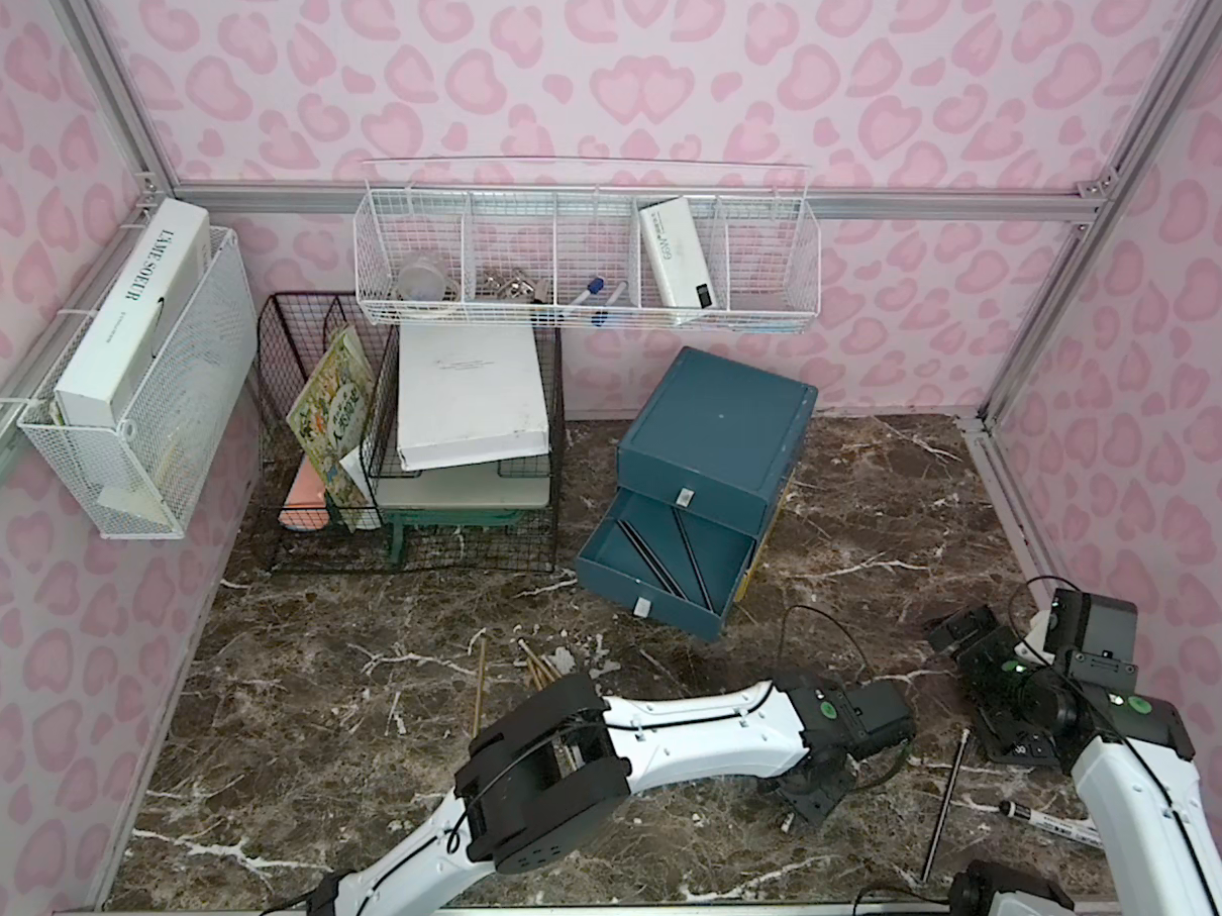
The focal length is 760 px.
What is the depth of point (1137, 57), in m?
0.858
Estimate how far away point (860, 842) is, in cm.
82.2
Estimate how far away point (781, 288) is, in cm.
102.9
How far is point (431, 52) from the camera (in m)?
0.860
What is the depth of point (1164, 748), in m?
0.535
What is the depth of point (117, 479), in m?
0.743
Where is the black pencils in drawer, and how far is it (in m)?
(654, 565), 0.952 m
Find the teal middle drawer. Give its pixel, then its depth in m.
(687, 568), 0.947 m
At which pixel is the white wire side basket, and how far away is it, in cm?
(146, 477), 74.2 cm
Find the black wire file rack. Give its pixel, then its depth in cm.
(384, 445), 94.0 cm
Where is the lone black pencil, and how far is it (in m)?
(947, 796), 0.847 m
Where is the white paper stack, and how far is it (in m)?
(471, 392), 0.925 m
